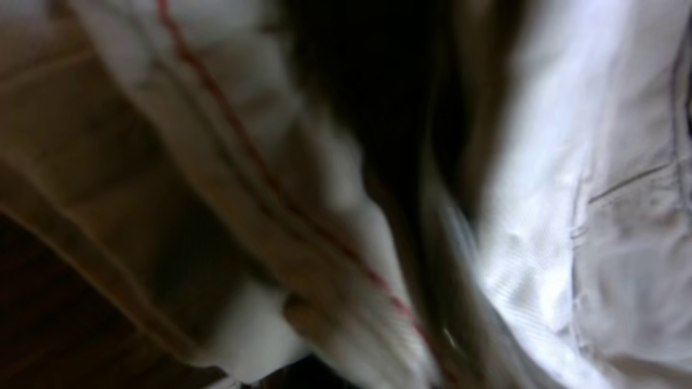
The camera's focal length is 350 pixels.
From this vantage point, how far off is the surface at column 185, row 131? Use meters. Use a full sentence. Seen from the camera, the surface at column 185, row 131 lies at a depth of 0.088 m.
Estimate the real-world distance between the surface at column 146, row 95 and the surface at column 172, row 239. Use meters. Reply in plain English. Straight-line distance, the surface at column 146, row 95 to the surface at column 172, row 239: 0.035 m.
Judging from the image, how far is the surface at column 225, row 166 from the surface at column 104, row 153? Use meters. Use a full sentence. The distance separating the surface at column 225, row 166 and the surface at column 104, row 153 is roughly 0.027 m.
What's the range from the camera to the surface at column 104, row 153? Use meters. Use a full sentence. The distance between the camera and the surface at column 104, row 153 comes out to 0.082 m.
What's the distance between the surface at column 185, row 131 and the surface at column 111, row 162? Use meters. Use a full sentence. The surface at column 111, row 162 lies at a distance from the surface at column 185, row 131 of about 0.018 m.
